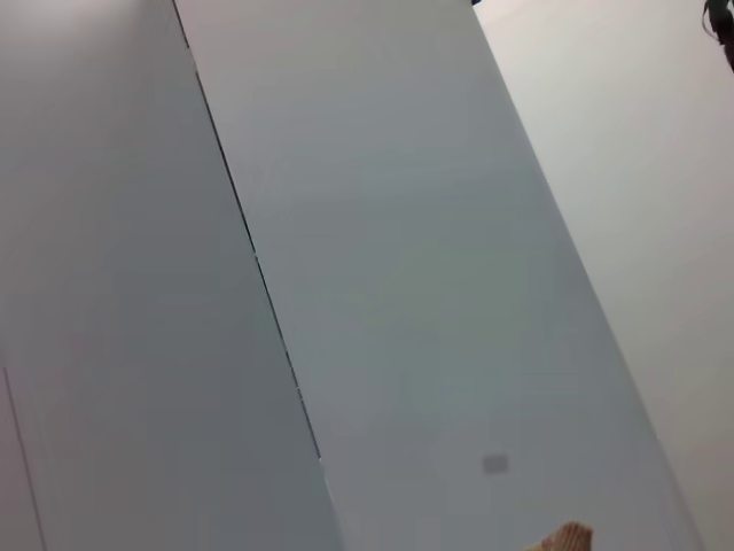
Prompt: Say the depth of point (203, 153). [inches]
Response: Roughly 36.1in.

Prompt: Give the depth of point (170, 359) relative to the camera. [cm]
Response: Roughly 73.3cm.

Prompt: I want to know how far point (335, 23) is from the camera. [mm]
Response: Roughly 972mm.

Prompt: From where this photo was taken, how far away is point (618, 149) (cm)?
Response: Roughly 202.1cm.

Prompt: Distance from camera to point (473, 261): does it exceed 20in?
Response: Yes.

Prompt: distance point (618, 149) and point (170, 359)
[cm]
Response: Roughly 165.9cm.

